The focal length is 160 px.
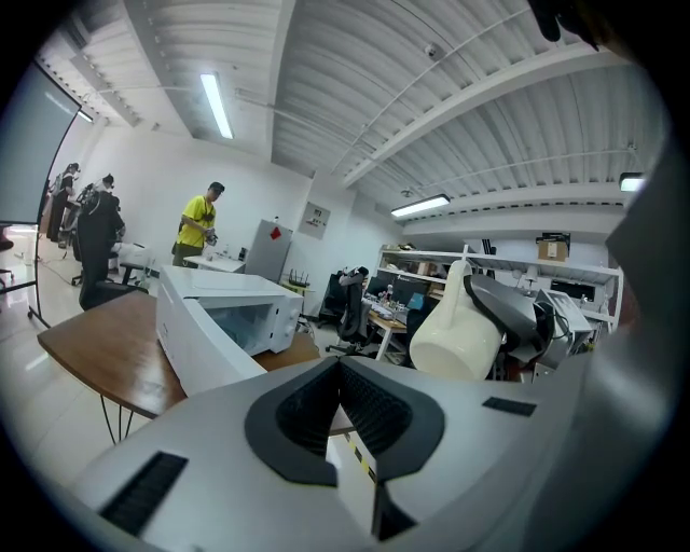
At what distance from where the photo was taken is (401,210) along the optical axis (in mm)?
2722

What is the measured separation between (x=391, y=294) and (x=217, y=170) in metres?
3.815

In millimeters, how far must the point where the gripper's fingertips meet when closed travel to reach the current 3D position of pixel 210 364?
250

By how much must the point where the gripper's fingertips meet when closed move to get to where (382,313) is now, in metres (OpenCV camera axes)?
(0.483, 0.453, 1.862)

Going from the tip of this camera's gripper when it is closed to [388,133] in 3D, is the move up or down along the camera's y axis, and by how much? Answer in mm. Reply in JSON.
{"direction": "up", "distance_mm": 1777}

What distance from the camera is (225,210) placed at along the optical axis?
2.381 metres

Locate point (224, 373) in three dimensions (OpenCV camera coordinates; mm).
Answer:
(-168, 144, 180)

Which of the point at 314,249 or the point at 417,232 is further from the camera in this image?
the point at 417,232

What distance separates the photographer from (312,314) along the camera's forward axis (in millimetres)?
3095

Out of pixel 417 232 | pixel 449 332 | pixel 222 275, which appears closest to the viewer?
pixel 449 332

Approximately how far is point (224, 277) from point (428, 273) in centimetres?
316.2

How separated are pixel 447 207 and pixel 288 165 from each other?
10.246 ft

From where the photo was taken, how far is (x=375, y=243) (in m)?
3.719

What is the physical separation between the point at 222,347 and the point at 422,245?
4931 mm

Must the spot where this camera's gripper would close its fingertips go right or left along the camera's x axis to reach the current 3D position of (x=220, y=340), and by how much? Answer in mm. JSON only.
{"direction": "left", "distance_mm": 194}

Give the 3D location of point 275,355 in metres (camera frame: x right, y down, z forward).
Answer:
(-0.271, 0.331, 0.585)

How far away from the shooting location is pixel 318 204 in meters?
2.892

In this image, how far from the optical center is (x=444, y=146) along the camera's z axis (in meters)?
1.465

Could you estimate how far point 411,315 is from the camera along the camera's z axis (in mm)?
1277

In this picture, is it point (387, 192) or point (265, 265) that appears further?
point (387, 192)

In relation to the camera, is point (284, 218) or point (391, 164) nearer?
point (391, 164)

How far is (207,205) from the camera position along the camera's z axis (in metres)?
1.586

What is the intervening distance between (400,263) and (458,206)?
1.881m

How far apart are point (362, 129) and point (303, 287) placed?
7.740 feet

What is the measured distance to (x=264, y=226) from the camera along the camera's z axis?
85.48 inches

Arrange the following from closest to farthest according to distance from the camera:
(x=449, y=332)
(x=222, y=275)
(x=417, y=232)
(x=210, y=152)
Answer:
1. (x=449, y=332)
2. (x=222, y=275)
3. (x=210, y=152)
4. (x=417, y=232)

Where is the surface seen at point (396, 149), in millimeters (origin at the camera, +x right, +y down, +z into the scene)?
(642, -1494, 1636)
